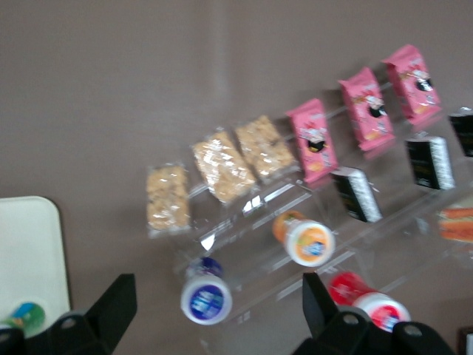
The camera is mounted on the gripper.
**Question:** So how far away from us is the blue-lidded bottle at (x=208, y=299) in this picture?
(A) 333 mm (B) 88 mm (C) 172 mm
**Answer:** A

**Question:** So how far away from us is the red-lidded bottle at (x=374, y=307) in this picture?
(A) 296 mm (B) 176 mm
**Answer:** A

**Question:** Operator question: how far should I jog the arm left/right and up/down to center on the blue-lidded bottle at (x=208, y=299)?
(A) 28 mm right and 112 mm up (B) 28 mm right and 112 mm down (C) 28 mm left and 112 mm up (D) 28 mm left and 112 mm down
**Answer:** D

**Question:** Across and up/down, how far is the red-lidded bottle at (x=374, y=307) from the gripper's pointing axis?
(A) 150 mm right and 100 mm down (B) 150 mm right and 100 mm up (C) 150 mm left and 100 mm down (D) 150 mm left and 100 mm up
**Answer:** A

